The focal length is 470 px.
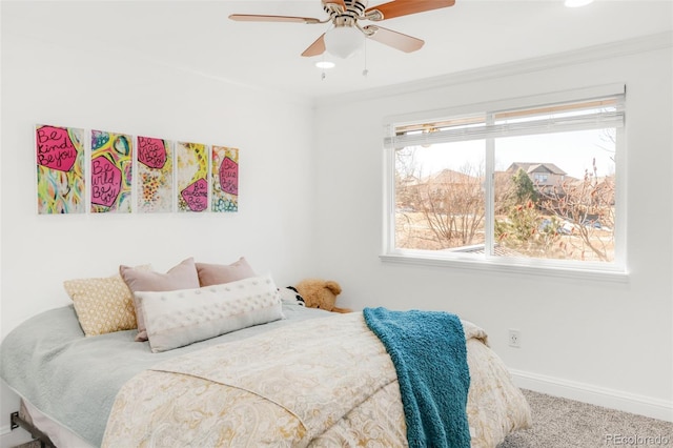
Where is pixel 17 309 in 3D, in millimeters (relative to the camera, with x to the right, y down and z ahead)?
(-1801, 484, 2631)

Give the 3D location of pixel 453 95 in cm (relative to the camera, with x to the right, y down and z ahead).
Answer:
(93, -102, 369)

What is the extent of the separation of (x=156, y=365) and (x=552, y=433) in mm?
2239

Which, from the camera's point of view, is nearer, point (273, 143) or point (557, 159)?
point (557, 159)

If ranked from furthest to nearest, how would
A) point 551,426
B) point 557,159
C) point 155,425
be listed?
1. point 557,159
2. point 551,426
3. point 155,425

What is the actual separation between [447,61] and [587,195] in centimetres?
135

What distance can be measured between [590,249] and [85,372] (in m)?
3.13

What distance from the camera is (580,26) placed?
8.78 feet

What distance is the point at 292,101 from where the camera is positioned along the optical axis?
429 cm

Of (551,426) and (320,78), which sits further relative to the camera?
(320,78)

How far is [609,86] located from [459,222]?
4.65 feet

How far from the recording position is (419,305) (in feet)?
12.8

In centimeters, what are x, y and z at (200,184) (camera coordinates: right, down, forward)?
(-103, -30, 351)

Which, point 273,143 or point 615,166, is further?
point 273,143

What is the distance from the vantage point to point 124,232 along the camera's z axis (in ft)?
10.1

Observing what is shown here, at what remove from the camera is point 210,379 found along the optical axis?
1.68m

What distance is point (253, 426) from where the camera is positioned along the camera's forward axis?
144 cm

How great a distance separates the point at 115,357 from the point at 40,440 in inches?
28.7

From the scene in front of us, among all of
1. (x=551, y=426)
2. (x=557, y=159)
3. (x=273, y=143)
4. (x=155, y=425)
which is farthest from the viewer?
(x=273, y=143)

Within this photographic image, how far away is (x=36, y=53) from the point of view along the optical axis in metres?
2.68

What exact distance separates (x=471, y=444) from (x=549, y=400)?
4.92 feet

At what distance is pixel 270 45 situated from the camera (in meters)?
2.96

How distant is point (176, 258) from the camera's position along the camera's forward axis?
3.38m
